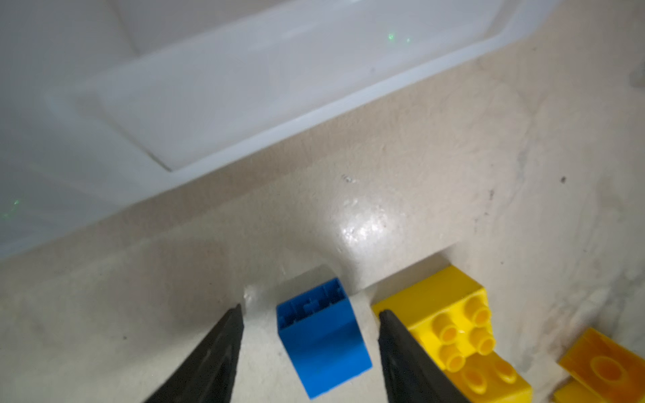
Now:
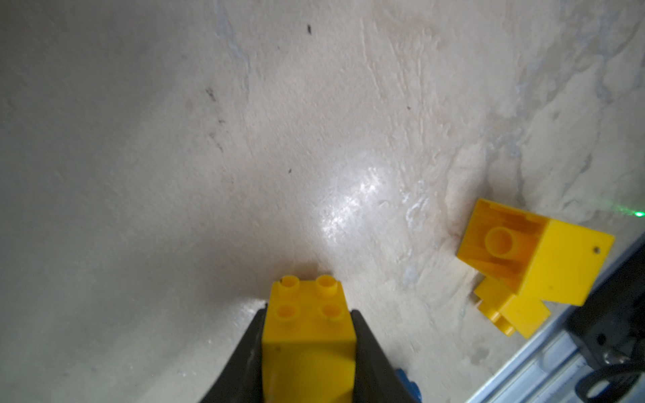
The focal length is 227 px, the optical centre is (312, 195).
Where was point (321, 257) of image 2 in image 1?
hidden
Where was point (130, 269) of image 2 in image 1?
[373, 291]
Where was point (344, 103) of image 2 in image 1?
[554, 232]
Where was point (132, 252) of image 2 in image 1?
[382, 279]
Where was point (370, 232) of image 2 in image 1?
[520, 324]
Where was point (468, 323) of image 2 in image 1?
out of view
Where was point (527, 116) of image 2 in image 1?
[639, 283]
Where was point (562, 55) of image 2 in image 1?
out of view
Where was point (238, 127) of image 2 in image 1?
[492, 221]
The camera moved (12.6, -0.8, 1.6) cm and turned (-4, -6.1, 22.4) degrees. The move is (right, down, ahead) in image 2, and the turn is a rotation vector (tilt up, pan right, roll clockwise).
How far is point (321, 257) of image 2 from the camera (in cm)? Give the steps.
Match in image 1: hidden, so can't triangulate
Estimated depth ~ 10.3 cm
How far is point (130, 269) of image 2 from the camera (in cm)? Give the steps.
Match in image 1: (373, 291)
Lens distortion: small
Without the rotation = (373, 291) rotated by (4, 6.1, -22.4) degrees = (428, 241)
Parallax in x = 428 - 130 = 298 px
Pixels from centre = 428 - 312 = 116 px
Depth = (focal length * move right - pixels from centre * move ahead) / parallax = (227 * 12.6 - 116 * 1.6) / 298 = (2860.2 - 185.6) / 298 = 2674.6 / 298 = 9.0 cm
